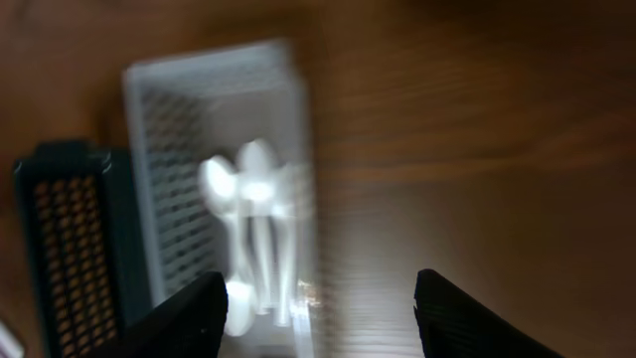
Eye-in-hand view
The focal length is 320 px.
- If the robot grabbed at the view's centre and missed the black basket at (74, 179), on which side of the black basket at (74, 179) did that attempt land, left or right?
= right
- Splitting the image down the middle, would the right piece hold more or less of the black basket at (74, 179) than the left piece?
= less
